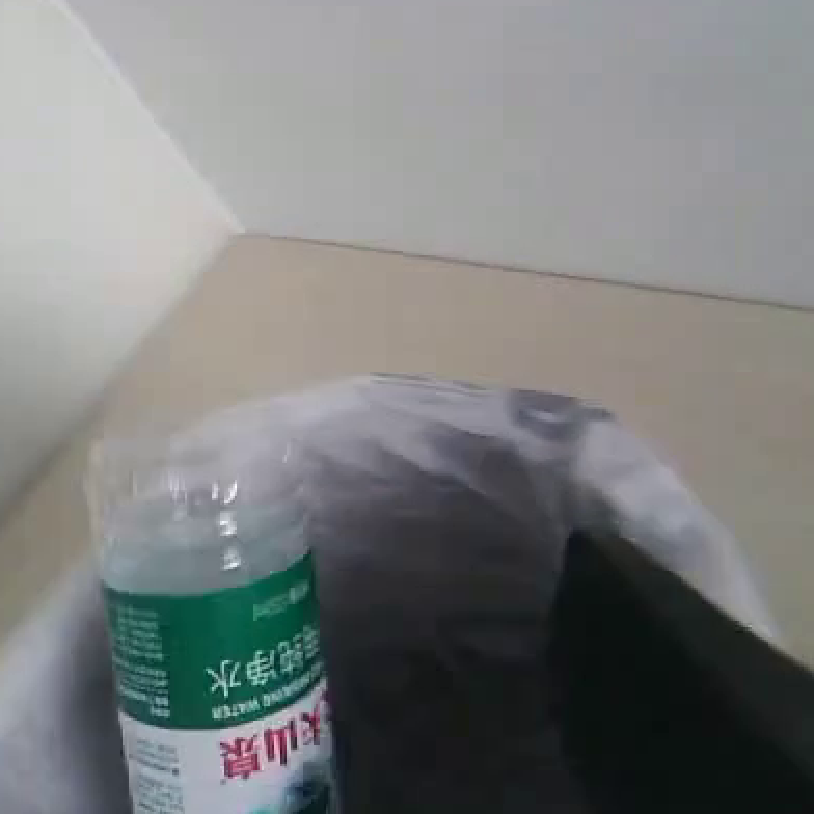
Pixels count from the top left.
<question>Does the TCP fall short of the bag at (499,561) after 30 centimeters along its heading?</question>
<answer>no</answer>
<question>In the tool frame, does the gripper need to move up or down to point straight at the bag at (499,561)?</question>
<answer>down</answer>
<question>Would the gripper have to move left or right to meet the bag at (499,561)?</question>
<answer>right</answer>
